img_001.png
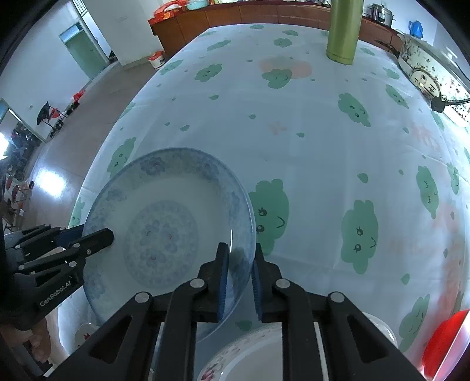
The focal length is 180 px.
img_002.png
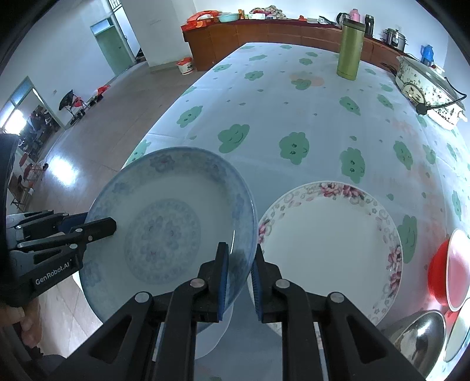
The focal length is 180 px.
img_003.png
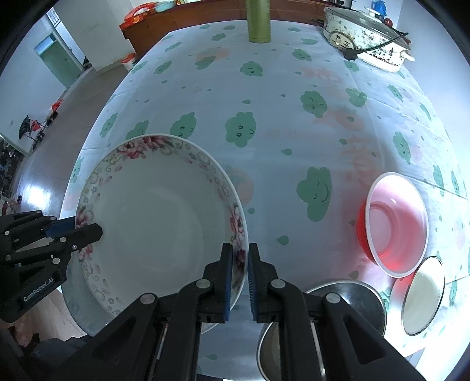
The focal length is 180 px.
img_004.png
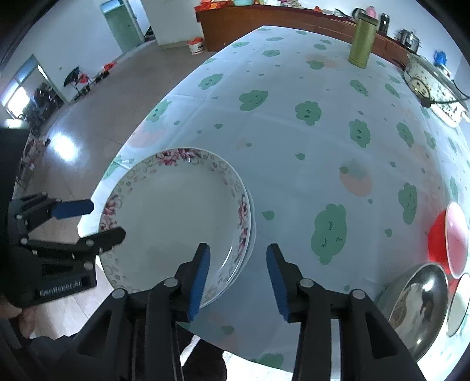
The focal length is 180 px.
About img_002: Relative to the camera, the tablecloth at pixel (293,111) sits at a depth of 283 millimetres.
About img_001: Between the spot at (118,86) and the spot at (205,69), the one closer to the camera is the spot at (205,69).
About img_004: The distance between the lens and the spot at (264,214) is 201 millimetres.
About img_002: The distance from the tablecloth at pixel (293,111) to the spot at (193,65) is 2949 millimetres.
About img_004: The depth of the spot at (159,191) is 207 millimetres.
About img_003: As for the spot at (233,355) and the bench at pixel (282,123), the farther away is the bench at pixel (282,123).
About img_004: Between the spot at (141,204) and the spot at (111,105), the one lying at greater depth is the spot at (111,105).
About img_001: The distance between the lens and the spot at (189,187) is 162 millimetres.
